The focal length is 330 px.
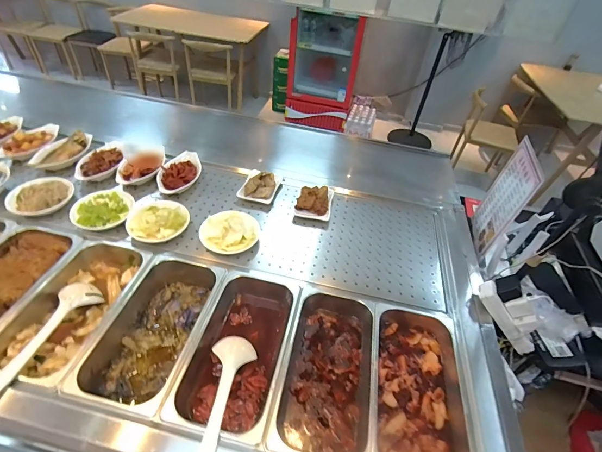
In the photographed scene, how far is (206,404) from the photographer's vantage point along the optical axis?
0.595 meters

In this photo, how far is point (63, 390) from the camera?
54.0 centimetres

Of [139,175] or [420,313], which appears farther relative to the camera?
[139,175]

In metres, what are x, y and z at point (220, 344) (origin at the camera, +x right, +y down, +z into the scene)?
(-0.156, 0.230, 0.638)

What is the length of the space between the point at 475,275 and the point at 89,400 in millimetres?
852

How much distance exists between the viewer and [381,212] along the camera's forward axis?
965mm

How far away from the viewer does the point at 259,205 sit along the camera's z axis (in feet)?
3.021

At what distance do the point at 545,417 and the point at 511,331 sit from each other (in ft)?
2.079

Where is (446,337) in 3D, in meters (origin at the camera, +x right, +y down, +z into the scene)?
(0.313, 0.239, 0.707)

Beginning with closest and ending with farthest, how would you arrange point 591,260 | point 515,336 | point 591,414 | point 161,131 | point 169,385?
1. point 169,385
2. point 515,336
3. point 591,260
4. point 591,414
5. point 161,131

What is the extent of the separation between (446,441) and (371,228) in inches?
19.99

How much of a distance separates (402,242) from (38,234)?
0.902 metres

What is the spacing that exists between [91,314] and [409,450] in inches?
26.44

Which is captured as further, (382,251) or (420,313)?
(382,251)

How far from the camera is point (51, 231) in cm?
78.6

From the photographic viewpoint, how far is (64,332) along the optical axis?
0.663m

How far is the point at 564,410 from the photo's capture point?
42.13 inches

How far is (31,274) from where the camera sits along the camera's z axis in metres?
0.717

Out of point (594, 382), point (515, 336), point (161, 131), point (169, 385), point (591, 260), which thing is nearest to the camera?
point (169, 385)

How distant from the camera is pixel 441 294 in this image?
76.8 cm

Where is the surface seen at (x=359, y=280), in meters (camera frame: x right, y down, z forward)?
(0.139, 0.128, 0.778)

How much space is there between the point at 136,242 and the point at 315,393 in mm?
529

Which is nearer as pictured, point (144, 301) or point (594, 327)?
point (144, 301)
